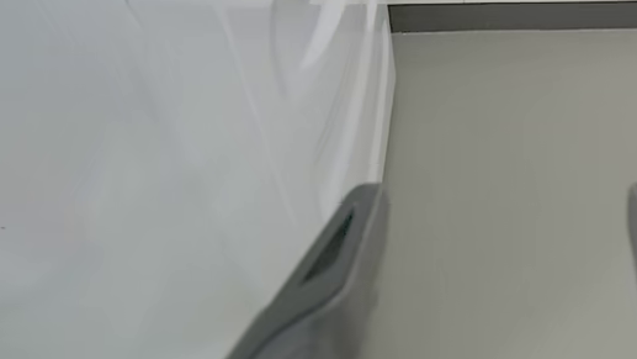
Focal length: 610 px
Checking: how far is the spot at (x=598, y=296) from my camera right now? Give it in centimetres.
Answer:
Around 50.9 centimetres
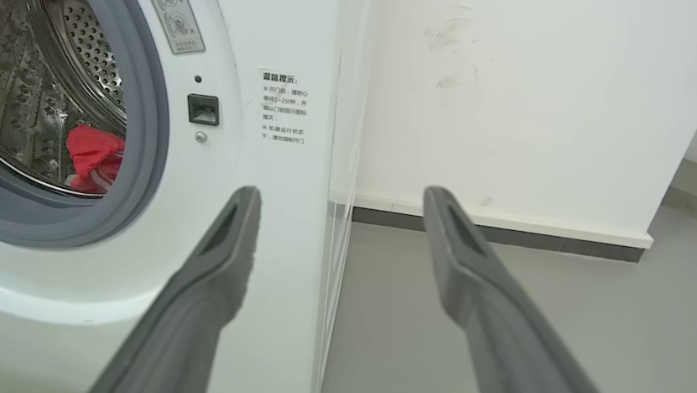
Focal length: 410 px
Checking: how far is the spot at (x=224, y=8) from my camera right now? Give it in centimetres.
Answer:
Around 24.1 centimetres
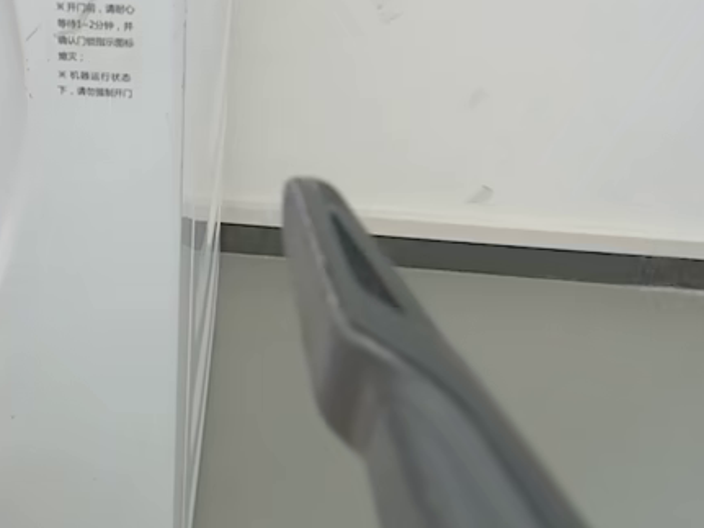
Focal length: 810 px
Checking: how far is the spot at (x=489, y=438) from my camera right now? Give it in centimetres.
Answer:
Around 8.2 centimetres
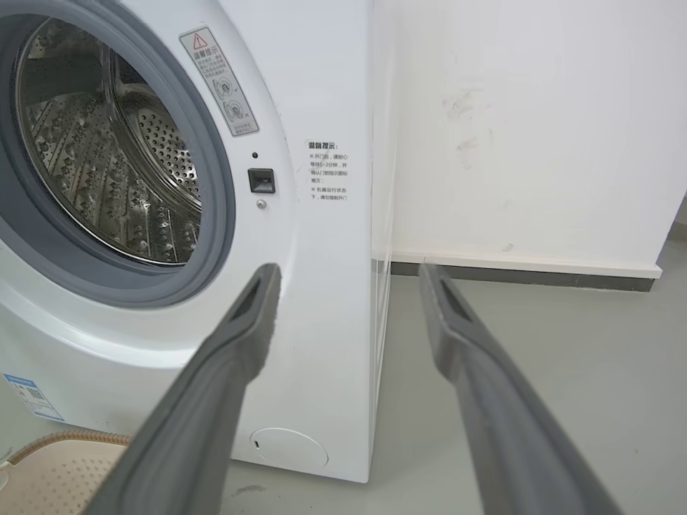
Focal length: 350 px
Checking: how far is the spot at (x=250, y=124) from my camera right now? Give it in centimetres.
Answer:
Around 28.8 centimetres
